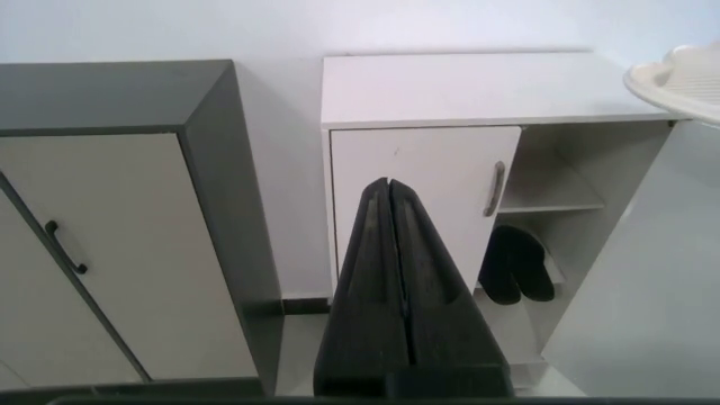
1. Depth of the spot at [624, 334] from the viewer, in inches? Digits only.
26.0
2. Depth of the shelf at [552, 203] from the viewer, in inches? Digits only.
25.9
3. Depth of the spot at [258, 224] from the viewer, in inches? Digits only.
32.3
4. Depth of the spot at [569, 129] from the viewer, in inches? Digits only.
29.1
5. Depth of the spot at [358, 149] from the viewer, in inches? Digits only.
19.0
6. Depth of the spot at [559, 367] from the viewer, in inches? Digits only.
32.3
